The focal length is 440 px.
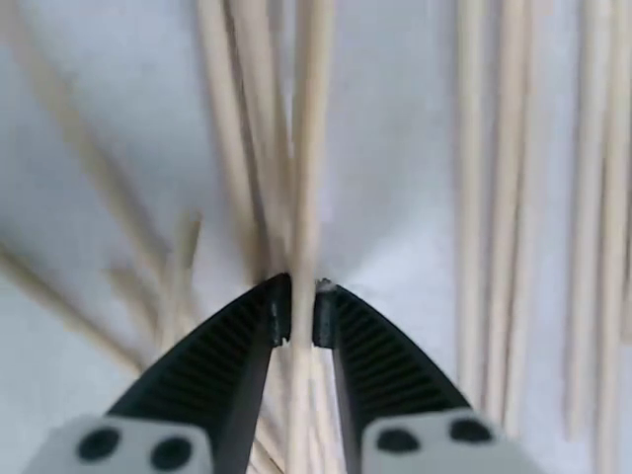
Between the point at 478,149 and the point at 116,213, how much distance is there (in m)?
0.098

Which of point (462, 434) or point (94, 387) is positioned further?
point (94, 387)

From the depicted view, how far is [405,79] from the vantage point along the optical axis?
109 millimetres

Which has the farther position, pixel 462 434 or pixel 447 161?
pixel 447 161

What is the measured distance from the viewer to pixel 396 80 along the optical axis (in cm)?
10.9

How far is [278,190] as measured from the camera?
0.119 m

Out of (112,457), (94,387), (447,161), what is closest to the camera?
(112,457)

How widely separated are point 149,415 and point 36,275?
7.1 centimetres

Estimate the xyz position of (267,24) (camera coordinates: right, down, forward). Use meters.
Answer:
(-0.013, -0.049, 0.103)

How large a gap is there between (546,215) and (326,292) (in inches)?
2.55

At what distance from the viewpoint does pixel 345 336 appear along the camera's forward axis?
0.349ft

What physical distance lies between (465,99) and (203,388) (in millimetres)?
90

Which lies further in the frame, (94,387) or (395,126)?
(94,387)

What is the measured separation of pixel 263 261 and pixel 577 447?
132mm

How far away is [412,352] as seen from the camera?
9.9cm

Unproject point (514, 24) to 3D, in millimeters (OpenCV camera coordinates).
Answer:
(44, -50, 104)

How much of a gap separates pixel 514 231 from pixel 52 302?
135 millimetres

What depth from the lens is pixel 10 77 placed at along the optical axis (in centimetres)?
10.6

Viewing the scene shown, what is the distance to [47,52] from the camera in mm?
105

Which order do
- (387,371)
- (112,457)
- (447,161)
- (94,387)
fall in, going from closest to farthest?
(112,457) → (387,371) → (447,161) → (94,387)

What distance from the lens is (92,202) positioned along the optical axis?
0.120 meters

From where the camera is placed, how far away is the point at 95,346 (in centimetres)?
13.7

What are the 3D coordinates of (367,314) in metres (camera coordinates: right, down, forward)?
(0.011, 0.020, 0.113)
